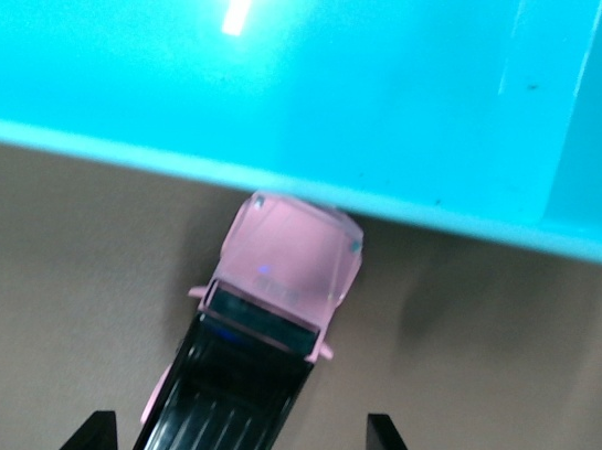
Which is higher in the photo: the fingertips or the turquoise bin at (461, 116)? the turquoise bin at (461, 116)
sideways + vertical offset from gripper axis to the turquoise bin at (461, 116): right by 0.090 m, up by 0.120 m
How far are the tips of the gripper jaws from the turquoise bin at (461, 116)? 0.152 m
